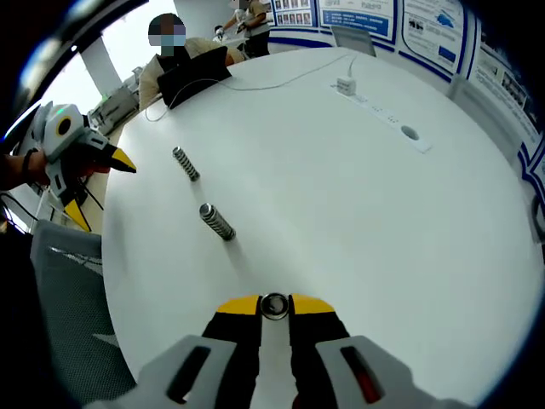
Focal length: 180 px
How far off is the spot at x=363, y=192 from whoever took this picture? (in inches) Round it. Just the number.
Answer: 8
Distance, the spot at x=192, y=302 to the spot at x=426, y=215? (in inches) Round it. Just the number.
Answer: 12
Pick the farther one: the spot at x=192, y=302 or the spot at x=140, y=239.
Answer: spot at x=140, y=239
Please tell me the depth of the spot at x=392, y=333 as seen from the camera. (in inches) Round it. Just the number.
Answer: 5
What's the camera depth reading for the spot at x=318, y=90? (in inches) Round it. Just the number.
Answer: 13
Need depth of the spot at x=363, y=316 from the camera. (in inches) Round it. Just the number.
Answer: 5
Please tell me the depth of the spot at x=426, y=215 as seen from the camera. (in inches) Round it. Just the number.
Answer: 7
